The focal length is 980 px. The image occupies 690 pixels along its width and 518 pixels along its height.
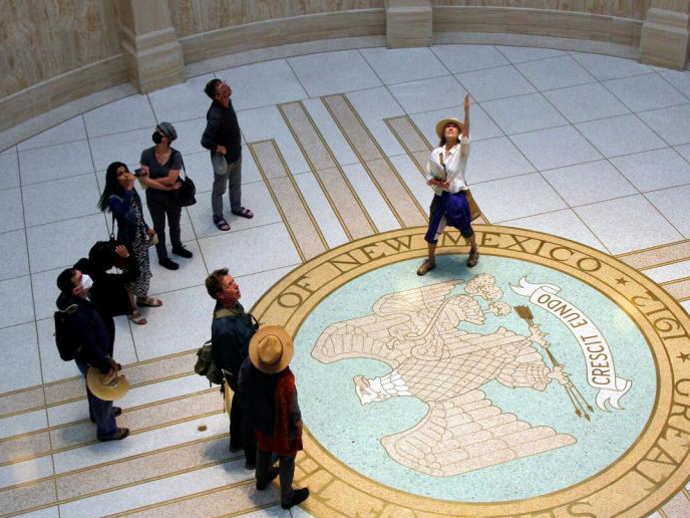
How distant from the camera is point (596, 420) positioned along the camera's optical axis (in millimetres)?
6364

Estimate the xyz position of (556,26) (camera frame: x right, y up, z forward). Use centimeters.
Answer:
(239, 263, 1101)

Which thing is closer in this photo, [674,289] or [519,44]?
[674,289]

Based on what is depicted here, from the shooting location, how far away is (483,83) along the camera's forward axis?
33.9ft

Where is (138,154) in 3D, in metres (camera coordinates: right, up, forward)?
(-1.97, 1.00, 9.43)

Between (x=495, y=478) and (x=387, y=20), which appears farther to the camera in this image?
(x=387, y=20)

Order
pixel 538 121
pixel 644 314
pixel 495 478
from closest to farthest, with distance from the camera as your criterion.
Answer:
pixel 495 478, pixel 644 314, pixel 538 121

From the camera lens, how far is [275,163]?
9249 mm

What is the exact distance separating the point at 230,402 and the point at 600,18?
6852mm

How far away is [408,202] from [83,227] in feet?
9.21

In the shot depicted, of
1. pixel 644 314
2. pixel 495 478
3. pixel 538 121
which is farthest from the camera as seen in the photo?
pixel 538 121

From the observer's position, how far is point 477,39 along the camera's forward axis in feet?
36.5

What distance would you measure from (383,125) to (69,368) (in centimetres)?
413

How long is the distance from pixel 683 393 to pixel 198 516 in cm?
330

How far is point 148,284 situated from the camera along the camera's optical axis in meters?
7.48

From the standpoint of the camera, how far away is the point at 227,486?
239 inches

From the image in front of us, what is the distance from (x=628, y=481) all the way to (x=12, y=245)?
5.32 meters

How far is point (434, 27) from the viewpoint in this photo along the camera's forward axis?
1130 centimetres

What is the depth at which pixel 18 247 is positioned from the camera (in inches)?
326

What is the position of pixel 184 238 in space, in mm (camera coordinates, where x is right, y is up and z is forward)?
(-1355, 173, 8297)

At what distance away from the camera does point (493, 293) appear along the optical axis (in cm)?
748

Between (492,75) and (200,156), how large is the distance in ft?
10.9
